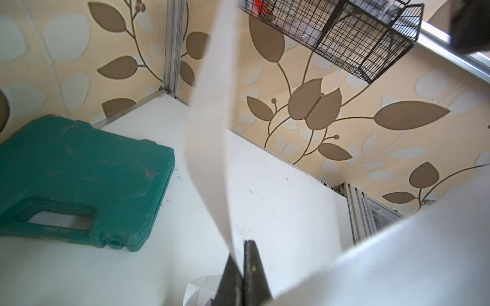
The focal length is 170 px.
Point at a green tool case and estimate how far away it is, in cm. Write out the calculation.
Pixel: (74, 169)
Edge pixels: (76, 243), (90, 126)
Size in the image = √((90 - 76)² + (243 - 126)²) = 118 px
Physical size ≈ 19.9 cm
Distance = focal length × physical size / size in the image = 170 × 19.9 / 118 = 28.7 cm
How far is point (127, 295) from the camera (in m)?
0.247
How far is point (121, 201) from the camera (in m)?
0.272
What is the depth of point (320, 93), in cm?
50.2
